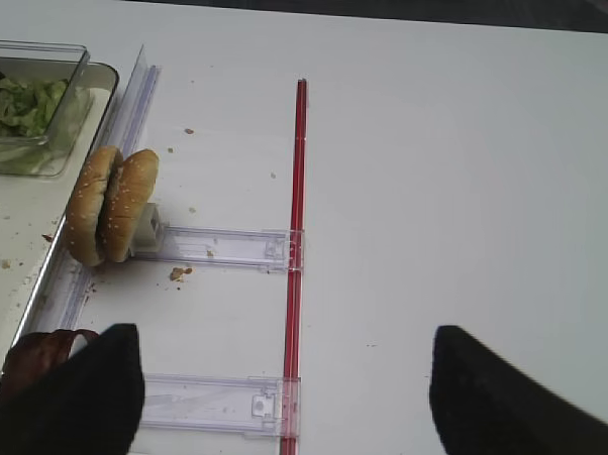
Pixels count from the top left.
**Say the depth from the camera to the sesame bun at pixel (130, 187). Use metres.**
0.340m

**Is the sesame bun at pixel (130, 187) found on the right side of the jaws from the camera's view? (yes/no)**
no

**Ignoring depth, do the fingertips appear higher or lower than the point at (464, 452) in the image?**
higher

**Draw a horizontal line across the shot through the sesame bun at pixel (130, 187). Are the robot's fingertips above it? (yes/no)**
no

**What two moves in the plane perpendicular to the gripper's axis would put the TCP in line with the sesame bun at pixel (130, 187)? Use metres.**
left: 0.106m, down: 0.025m

